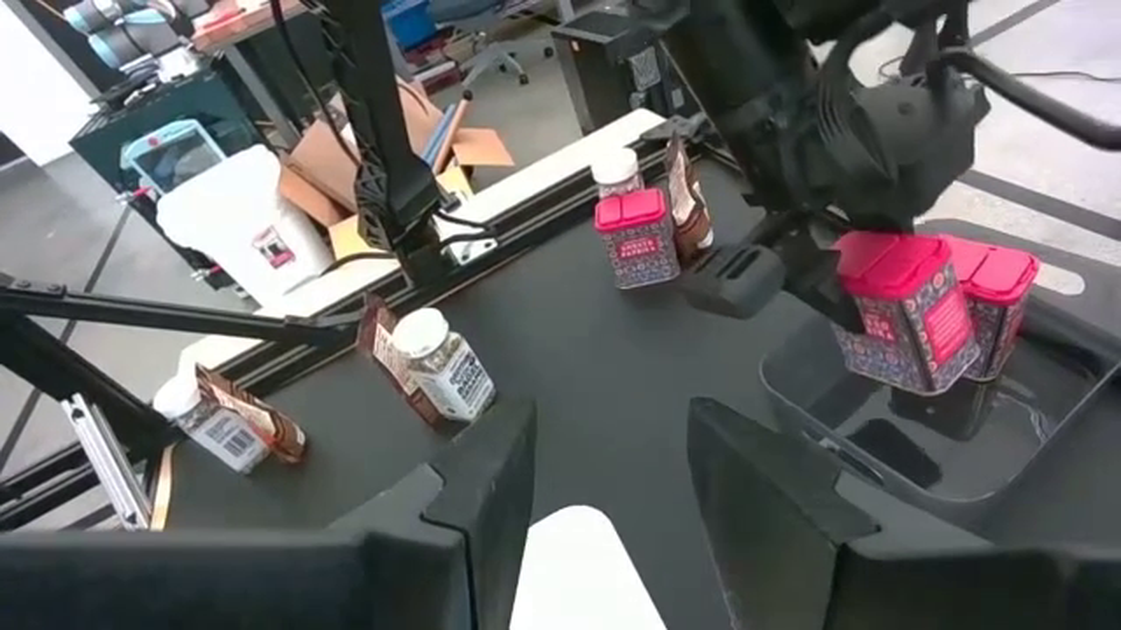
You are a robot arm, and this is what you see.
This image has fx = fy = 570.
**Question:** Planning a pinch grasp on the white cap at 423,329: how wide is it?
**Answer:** 44 millimetres.

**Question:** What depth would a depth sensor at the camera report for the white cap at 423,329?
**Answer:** 458 millimetres.

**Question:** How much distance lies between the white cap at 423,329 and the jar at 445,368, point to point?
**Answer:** 37 millimetres.

